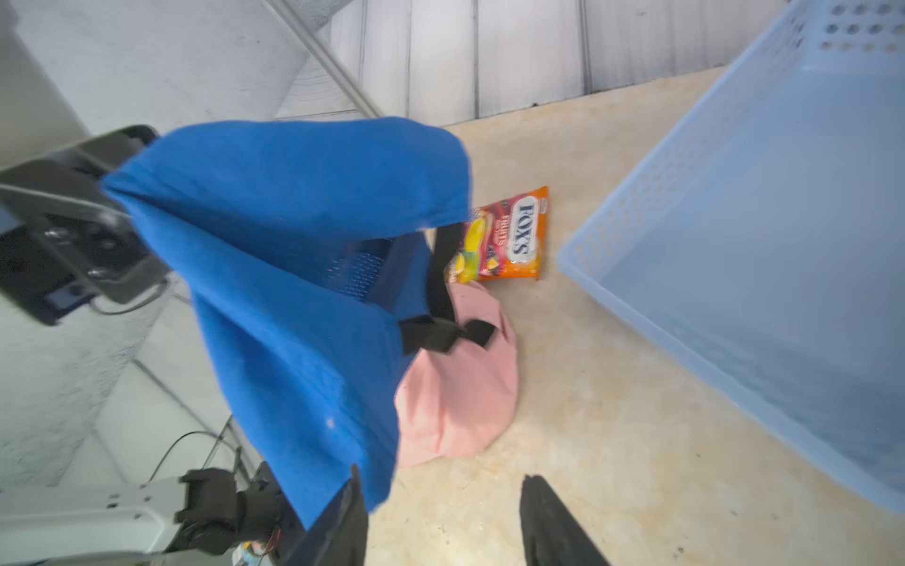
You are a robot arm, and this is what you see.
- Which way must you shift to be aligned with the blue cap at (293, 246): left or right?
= left
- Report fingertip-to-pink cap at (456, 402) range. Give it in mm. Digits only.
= 250
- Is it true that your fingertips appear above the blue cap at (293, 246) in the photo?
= no
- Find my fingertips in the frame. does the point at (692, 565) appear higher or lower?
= lower
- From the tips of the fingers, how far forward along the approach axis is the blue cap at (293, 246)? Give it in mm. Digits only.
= 61
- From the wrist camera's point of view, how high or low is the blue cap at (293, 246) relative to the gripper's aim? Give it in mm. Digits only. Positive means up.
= 49
